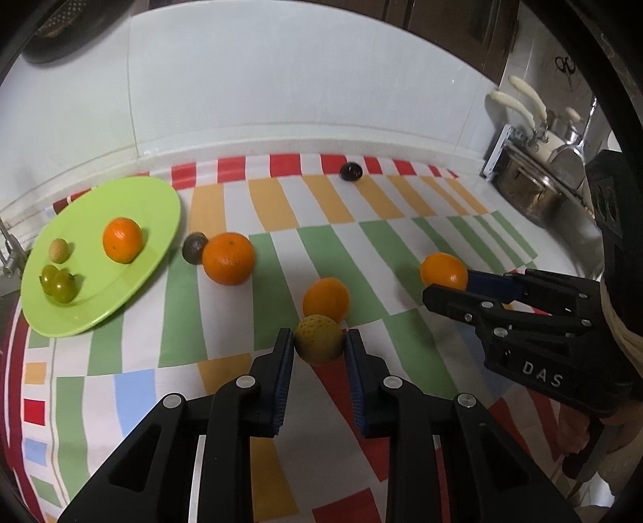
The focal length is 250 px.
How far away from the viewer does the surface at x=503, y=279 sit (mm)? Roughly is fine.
Approximately 138 mm
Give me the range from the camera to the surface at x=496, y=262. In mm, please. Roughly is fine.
Approximately 267 mm
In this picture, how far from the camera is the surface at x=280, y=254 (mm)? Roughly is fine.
Approximately 215 mm
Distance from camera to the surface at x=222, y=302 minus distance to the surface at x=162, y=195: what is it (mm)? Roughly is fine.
Approximately -45 mm
